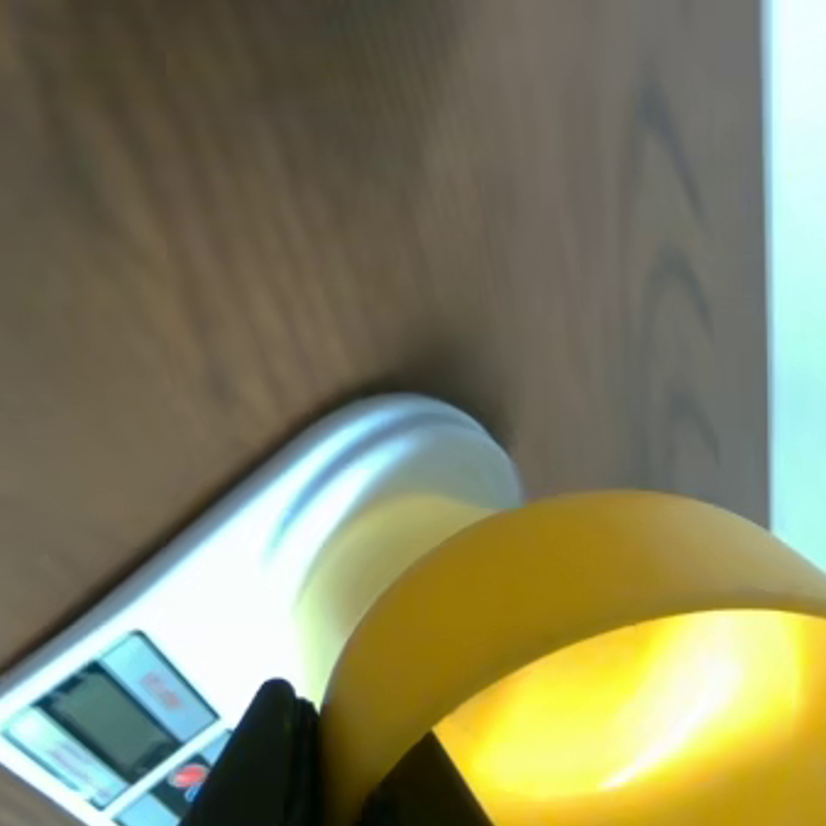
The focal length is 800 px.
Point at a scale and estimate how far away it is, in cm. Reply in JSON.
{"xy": [108, 717], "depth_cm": 27.8}
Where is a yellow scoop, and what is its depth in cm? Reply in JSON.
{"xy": [700, 724], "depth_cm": 10.5}
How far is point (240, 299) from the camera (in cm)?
26.8
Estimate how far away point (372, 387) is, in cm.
32.1
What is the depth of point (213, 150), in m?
0.242
